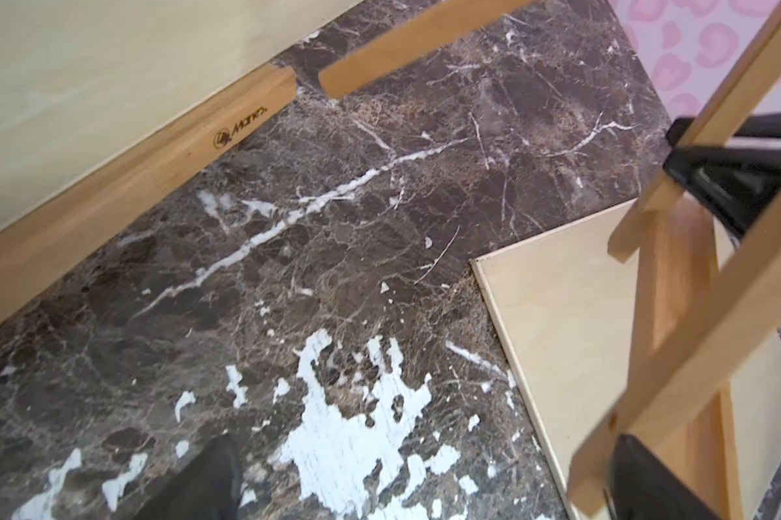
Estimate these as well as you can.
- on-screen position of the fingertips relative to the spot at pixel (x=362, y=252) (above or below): below
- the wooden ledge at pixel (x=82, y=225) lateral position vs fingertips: 133mm left
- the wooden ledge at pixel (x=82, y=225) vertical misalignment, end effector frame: 6mm up
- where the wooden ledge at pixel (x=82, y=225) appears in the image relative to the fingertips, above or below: above
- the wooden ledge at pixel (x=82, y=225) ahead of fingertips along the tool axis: 87mm
